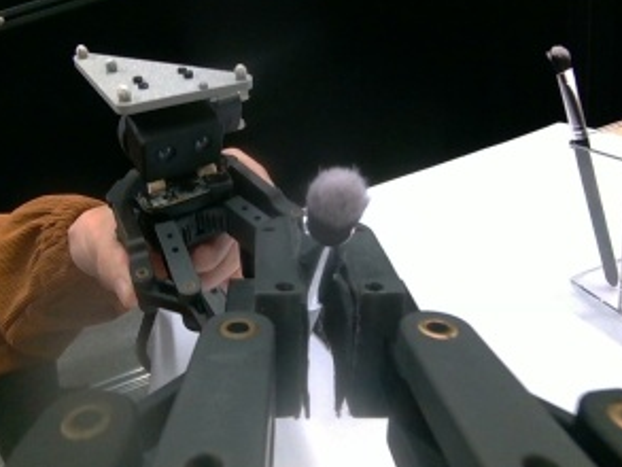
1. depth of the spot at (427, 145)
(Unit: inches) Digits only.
41.2
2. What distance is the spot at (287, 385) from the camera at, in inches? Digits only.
3.2
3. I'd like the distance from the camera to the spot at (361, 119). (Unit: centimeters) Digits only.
100.5
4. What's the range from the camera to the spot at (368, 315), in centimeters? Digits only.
7.8
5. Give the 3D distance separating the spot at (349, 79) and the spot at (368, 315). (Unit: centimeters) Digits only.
95.7
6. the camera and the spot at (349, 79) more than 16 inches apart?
yep
